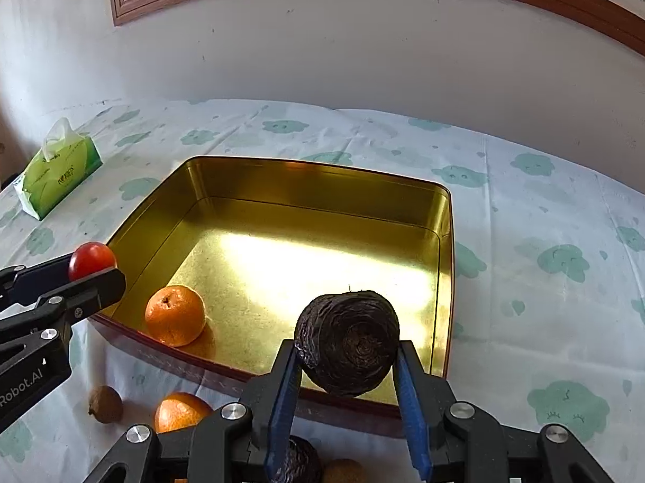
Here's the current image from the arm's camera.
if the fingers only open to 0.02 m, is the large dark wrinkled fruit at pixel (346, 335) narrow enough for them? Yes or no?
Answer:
No
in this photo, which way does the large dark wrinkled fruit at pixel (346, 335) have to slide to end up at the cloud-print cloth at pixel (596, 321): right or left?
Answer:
Right
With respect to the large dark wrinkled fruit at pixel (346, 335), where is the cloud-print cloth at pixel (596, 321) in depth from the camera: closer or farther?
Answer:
Farther
